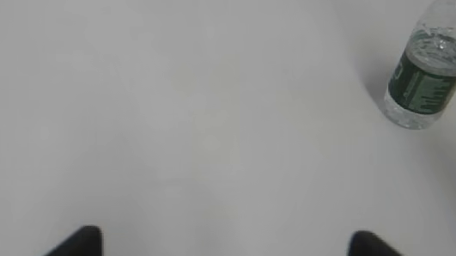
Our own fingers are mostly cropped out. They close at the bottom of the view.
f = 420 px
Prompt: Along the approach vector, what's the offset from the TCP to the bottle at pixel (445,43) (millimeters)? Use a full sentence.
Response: In the pointing direction, the distance still to close between the jaws and the bottle at pixel (445,43) is 275 mm.

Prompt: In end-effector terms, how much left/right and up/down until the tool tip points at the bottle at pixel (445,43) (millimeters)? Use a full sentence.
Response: The end effector points straight at the bottle at pixel (445,43) after shifting 191 mm to the right and 15 mm up.

